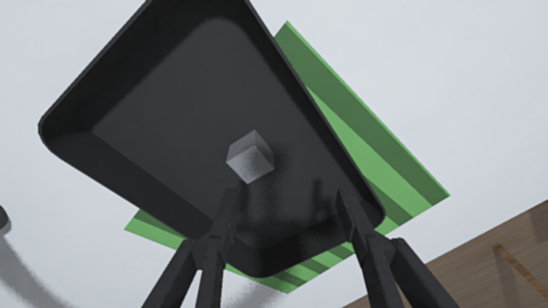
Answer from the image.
[request] How far off is the tray seen at (x=187, y=124) from whoever took this picture in millimeters?
[reply] 227 mm.
[request] What's the camera depth reading for point (x=313, y=50) in millimeters?
[reply] Estimated at 198 mm.
[request] So is the cube seen at (x=250, y=157) further from the camera than 500 mm, would you say? (yes/no)
[reply] no
[request] Could you estimate how far point (x=273, y=113) is from the camera in millimeters?
[reply] It's 225 mm away.
[request] Compute the depth of point (x=53, y=148) in camera coordinates. Measure in millimeters.
[reply] 186 mm from the camera.
[request] Next, the distance between the tray seen at (x=187, y=124) and point (x=53, y=148). Measure in millimeters.
[reply] The distance is about 108 mm.
